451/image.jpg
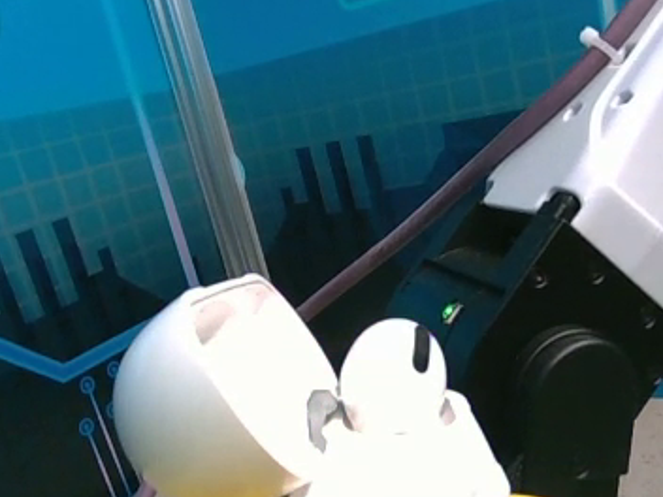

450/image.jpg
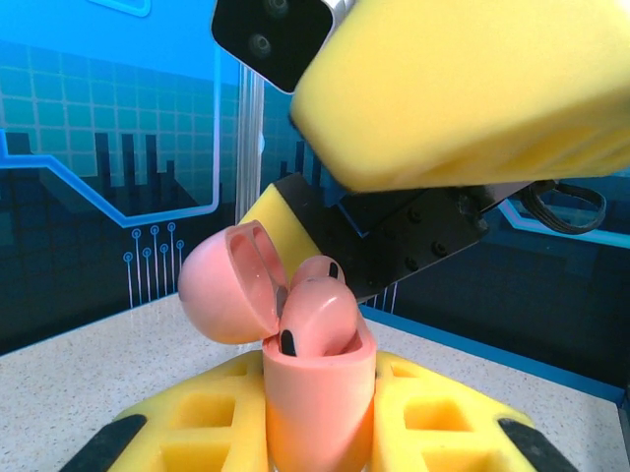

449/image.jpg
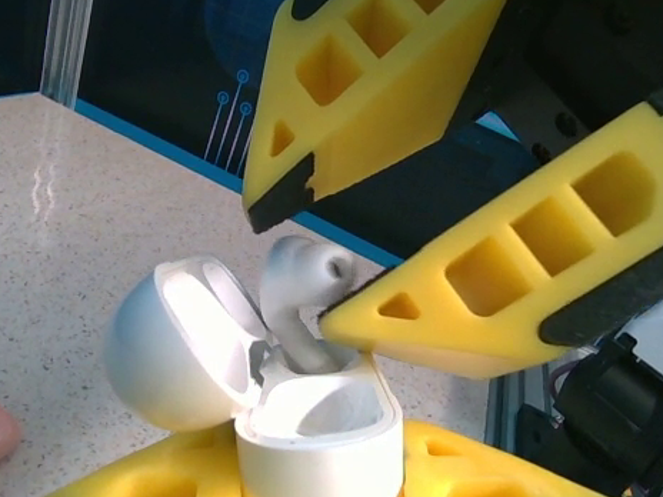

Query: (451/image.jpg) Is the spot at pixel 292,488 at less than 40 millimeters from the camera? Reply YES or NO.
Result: NO
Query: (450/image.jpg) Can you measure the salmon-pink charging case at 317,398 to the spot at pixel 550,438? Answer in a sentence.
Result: The real-world distance between the salmon-pink charging case at 317,398 and the spot at pixel 550,438 is approximately 505 millimeters.
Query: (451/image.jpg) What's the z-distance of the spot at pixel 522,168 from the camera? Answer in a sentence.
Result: The spot at pixel 522,168 is at a depth of 222 millimeters.
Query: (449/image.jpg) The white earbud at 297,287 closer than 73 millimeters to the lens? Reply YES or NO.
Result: NO
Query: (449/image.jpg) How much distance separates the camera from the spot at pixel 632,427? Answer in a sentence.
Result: The distance from the camera to the spot at pixel 632,427 is 375 millimeters.
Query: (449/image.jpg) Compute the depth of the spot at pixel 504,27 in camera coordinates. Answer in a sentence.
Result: In camera coordinates, the spot at pixel 504,27 has a depth of 106 millimeters.
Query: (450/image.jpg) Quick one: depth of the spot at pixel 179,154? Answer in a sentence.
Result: The distance between the lens and the spot at pixel 179,154 is 715 millimeters.
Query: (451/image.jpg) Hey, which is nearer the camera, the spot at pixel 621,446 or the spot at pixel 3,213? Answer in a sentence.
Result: Between the spot at pixel 621,446 and the spot at pixel 3,213, the one more in the foreground is the spot at pixel 621,446.
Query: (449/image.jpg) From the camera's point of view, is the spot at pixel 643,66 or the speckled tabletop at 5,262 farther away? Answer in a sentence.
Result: Given the speckled tabletop at 5,262 and the spot at pixel 643,66, the farther one from the lens is the speckled tabletop at 5,262.
